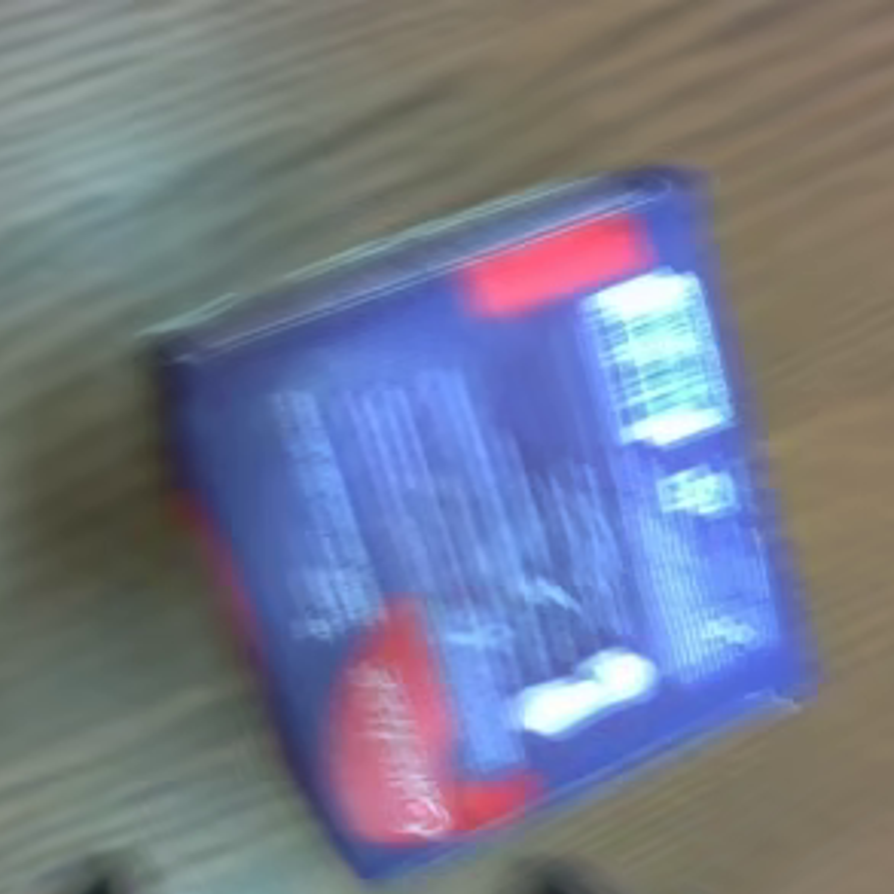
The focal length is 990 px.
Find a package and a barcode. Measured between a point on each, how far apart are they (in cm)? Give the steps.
Package: pixel (468, 474), depth ≈ 18.6 cm
Barcode: pixel (651, 315), depth ≈ 19.2 cm
Offset across the image ≈ 4.8 cm
Depth offset = 19.2 − 18.6 = 0.6 cm
Distance = √(offset across the image² + depth offset²) = √(4.8² + 0.6²) = 4.8 cm
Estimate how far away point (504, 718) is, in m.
0.196
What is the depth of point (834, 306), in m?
0.279
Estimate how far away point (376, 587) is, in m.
0.185
